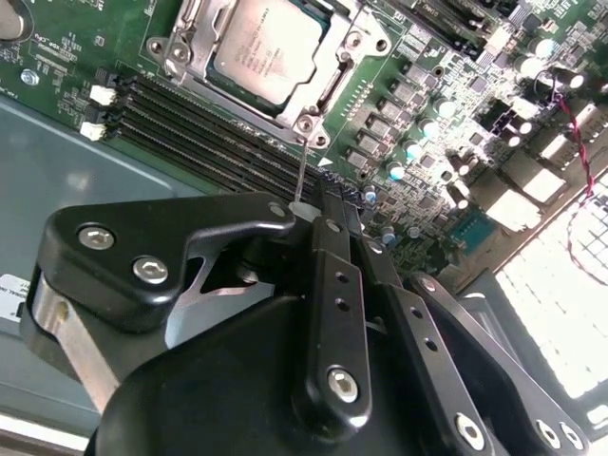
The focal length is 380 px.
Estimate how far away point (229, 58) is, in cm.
17.8
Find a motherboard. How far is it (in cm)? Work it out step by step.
Position in the image: (421, 102)
Endpoints: (84, 136), (597, 136)
Apparent size = 597 - 84 = 513 px
Actual size ≈ 25.8 cm
Distance = focal length · actual size / apparent size = 380 · 25.8 / 513 = 19.1 cm
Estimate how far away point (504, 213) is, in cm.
19.6
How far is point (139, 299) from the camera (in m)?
0.066
